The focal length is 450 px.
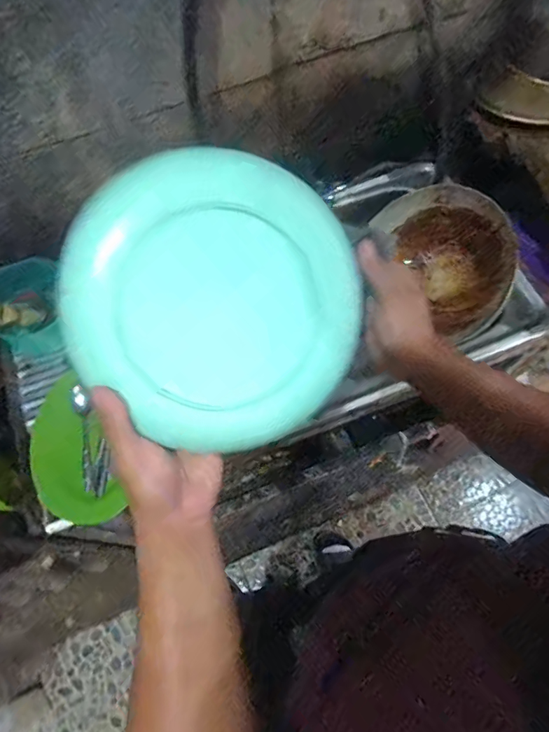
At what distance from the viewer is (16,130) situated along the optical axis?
558 millimetres

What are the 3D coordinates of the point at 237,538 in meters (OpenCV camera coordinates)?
(-0.111, 0.510, 1.335)

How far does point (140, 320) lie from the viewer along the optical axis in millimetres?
343

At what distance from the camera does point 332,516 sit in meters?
1.36

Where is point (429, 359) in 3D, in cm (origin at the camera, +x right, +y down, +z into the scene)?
(14.5, -0.6, 42.1)

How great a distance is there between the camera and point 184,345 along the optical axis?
0.36 meters

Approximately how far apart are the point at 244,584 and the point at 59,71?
49.86 inches

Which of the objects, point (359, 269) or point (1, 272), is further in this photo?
point (1, 272)

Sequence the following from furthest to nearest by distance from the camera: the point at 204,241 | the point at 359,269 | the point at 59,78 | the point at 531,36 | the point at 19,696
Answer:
1. the point at 19,696
2. the point at 531,36
3. the point at 59,78
4. the point at 359,269
5. the point at 204,241

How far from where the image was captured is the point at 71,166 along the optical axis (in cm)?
62.0

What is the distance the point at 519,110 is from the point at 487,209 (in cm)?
14.3

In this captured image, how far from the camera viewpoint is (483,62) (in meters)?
0.66

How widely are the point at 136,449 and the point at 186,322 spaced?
0.347 feet

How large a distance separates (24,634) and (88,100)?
1.32m

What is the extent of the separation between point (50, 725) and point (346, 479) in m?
1.01

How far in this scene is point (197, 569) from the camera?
357 mm

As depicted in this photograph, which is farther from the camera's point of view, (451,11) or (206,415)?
(451,11)

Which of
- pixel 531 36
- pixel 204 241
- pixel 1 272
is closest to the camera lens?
pixel 204 241

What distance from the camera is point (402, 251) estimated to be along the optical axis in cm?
86.6

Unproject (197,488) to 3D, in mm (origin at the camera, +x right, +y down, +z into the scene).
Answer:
(-63, 100, 368)

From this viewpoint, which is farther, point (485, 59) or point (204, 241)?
point (485, 59)

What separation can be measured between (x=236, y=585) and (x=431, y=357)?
112.7cm

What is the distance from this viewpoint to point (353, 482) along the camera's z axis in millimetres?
1361
